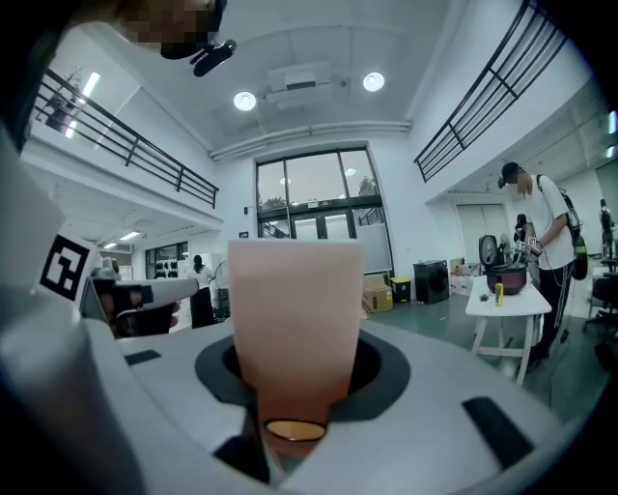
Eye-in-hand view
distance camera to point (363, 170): 3.59 metres
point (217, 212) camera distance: 3.55 metres
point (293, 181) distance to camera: 3.81 metres
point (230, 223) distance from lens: 3.52 metres
